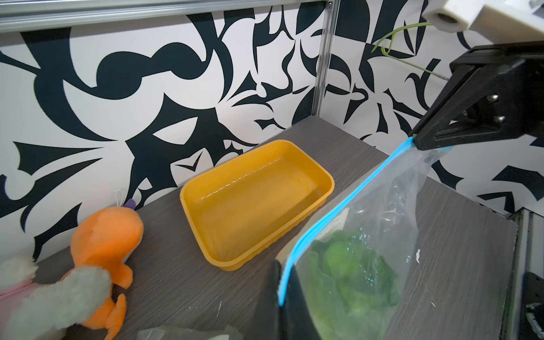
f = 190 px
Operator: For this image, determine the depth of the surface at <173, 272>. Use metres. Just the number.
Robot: 0.402
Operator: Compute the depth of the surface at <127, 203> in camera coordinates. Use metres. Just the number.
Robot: 0.438
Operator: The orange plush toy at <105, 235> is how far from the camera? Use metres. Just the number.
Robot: 0.357
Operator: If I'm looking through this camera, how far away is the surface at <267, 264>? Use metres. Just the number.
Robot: 0.420
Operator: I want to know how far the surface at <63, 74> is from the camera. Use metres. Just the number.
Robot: 0.321
